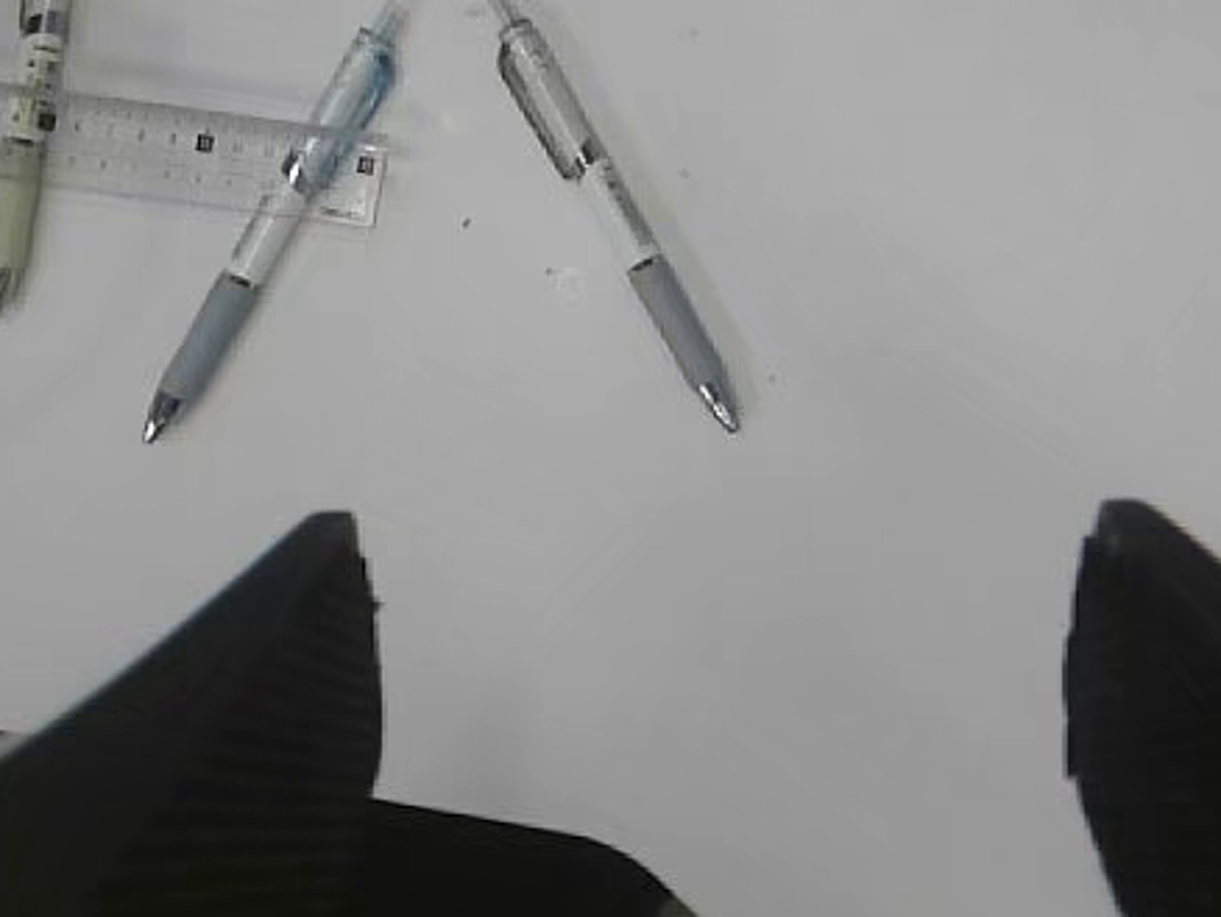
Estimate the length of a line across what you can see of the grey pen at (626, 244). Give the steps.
Physical span: about 15.1 cm
Edges: (491, 0), (732, 434)
Span in pixels = sqrt((732 - 491)^2 + (434 - 0)^2) = 496 px
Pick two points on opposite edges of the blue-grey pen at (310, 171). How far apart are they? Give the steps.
Physical span: about 14.8 cm
Edges: (158, 439), (401, 12)
Span in pixels = sqrt((401 - 158)^2 + (439 - 12)^2) = 491 px
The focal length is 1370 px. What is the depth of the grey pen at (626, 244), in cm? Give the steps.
Depth = focal length * physical span / span in pixels = 1370 * 15.1 / 496 = 41.7 cm
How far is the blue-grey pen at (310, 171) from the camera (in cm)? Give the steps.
Depth = focal length * physical span / span in pixels = 1370 * 14.8 / 491 = 41.3 cm
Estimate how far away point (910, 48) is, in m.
0.41
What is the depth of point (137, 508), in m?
0.42
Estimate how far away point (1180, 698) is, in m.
0.10
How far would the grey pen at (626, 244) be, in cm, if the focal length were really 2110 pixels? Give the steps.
Depth = focal length * physical span / span in pixels = 2110 * 15.1 / 496 = 64.2 cm
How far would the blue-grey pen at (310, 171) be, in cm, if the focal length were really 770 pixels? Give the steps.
Depth = focal length * physical span / span in pixels = 770 * 14.8 / 491 = 23.2 cm
